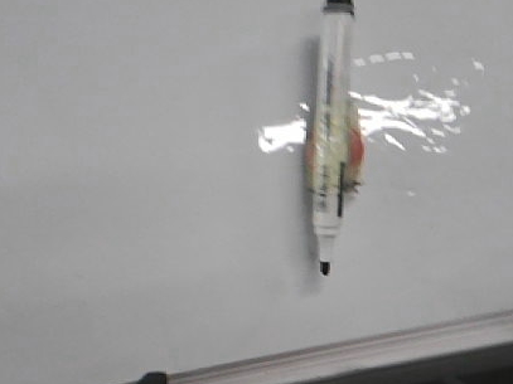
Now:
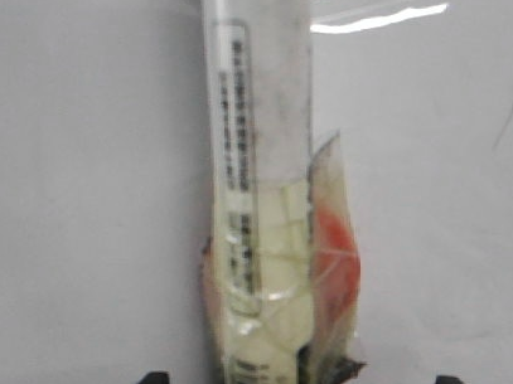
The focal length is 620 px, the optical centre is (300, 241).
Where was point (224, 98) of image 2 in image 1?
[324, 76]
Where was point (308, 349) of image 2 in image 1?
[344, 164]
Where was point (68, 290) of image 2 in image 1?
[253, 157]
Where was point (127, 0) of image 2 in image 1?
[285, 54]
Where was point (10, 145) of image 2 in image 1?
[240, 101]
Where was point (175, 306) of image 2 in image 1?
[291, 168]
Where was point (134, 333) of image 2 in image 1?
[274, 177]
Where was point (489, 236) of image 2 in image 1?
[415, 149]
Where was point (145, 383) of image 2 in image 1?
on the gripper
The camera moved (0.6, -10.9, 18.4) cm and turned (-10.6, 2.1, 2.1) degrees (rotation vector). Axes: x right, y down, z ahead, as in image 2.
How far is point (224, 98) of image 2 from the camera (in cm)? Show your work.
In image 1: (324, 76)
Lens distortion: small
Without the rotation = (324, 76) rotated by (10.6, -2.1, -2.1) degrees = (293, -55)
Parallax in y = -55 − 98 = -153 px
Pixels from centre = -55 − 241 = -296 px
Depth = (focal length × move down − pixels from centre × move ahead) / parallax = (620 × (-10.9) − (-296) × 18.4) / (-153) = (-6758 − (-5446.4)) / (-153) = -1311.6 / (-153) = 8.6 cm
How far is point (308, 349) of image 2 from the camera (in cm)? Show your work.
In image 1: (344, 164)
Lens distortion: small
Without the rotation = (344, 164) rotated by (10.6, -2.1, -2.1) degrees = (317, 42)
Parallax in y = 42 − 349 = -307 px
Pixels from centre = 42 − 241 = -199 px
Depth = (focal length × move down − pixels from centre × move ahead) / parallax = (620 × (-10.9) − (-199) × 18.4) / (-307) = (-6758 − (-3661.6)) / (-307) = -3096.4 / (-307) = 10.1 cm
